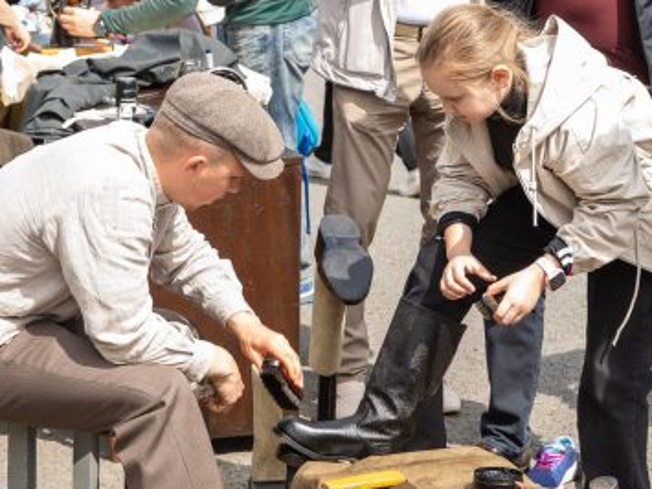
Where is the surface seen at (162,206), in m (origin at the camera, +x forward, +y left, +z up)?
(4.24, 0.40, 0.09)

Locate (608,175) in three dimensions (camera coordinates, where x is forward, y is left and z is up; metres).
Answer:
(4.12, -0.67, 0.16)

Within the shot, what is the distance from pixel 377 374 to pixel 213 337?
1054 mm

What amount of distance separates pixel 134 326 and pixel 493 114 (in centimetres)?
100

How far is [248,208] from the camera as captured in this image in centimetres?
535

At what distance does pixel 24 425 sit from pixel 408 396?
3.08 feet

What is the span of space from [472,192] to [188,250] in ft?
2.40

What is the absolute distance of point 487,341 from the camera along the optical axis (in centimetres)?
509

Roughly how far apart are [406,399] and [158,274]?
705 mm

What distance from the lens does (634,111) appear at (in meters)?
4.22

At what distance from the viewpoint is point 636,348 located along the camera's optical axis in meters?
4.38

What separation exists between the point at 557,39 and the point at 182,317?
1.30m

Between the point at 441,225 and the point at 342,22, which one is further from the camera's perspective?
the point at 342,22

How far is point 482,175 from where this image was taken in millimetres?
4372

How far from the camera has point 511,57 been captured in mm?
4136

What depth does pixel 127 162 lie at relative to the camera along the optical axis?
157 inches

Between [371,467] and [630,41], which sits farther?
[630,41]

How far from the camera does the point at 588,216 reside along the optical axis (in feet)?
13.6

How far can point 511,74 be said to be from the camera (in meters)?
4.12

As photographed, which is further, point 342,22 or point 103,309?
point 342,22

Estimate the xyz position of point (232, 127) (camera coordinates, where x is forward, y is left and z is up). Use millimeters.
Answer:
(3877, 207, 259)
